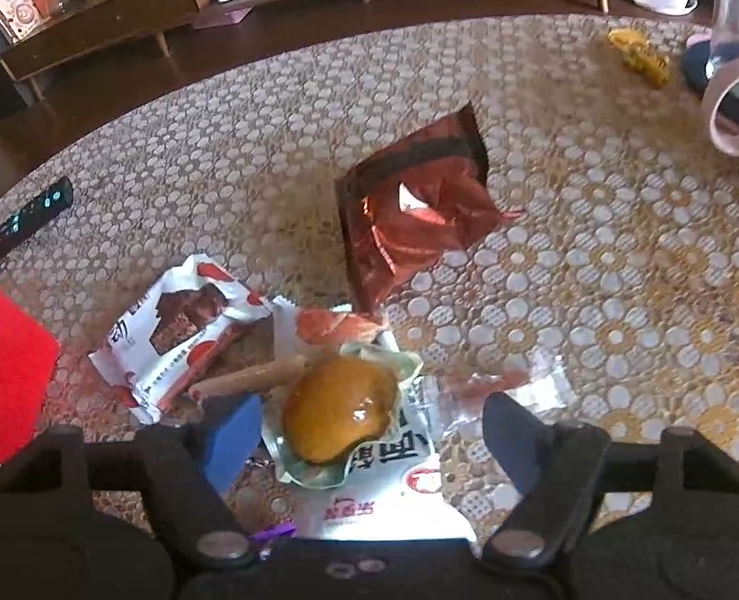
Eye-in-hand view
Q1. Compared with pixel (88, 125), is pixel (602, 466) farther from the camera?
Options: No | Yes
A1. No

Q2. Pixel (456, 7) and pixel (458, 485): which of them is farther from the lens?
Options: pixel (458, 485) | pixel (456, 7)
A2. pixel (456, 7)

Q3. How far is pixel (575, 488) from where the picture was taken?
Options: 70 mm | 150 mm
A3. 70 mm

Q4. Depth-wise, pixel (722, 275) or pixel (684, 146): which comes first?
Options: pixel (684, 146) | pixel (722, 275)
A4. pixel (722, 275)

